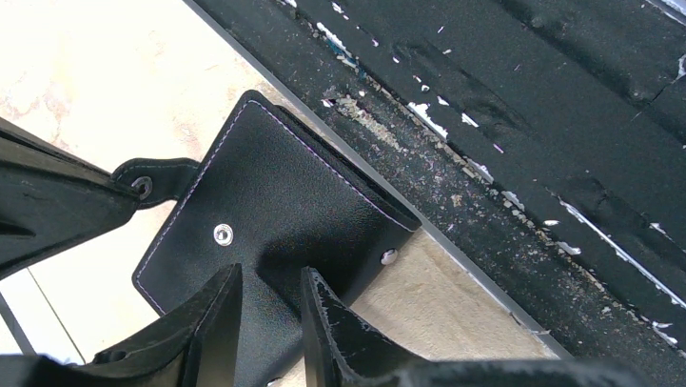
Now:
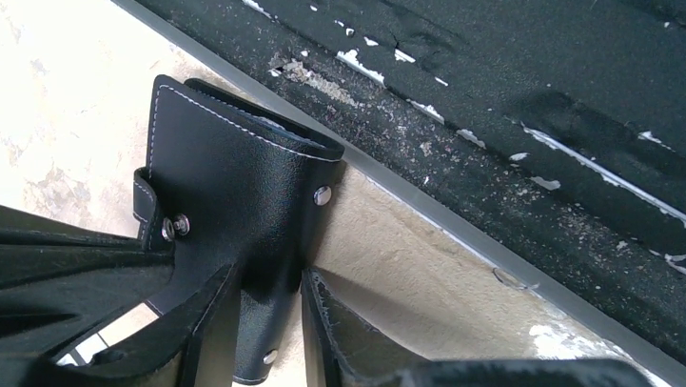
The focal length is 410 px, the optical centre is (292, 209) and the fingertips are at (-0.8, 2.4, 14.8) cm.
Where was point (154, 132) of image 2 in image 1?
[224, 139]
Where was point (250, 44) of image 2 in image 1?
[308, 72]
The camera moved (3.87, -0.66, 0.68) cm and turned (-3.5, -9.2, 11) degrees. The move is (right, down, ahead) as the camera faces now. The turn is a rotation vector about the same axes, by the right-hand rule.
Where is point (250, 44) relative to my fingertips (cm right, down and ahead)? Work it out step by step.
Same point in image 1: (308, 72)
Lens distortion: small
Without the rotation = (308, 72) rotated by (3.5, 9.2, -11) degrees = (345, 34)
Shift in x = 345 − 250 = 95 px
Pixels from centre = 345 − 292 = 53 px
Depth = (focal length × move right − pixels from centre × move ahead) / shift = (410 × 3.87 − 53 × 0.68) / 95 = (1586.7 − 36.04) / 95 = 1550.66 / 95 = 16.3 cm
Right of the camera = (x − centre x) × depth / focal length = (250 − 292) × 16.3 / 410 = -1.7 cm
Down from the camera = (y − centre y) × depth / focal length = (44 − 209) × 16.3 / 410 = -6.6 cm
Offset = (right, down, depth) − fingertips = (-1.7, -6.6, 16.3) − (-0.8, 2.4, 14.8) = (-0.9, -9.0, 1.5) cm
If I closed now, would that point be between the fingertips? no
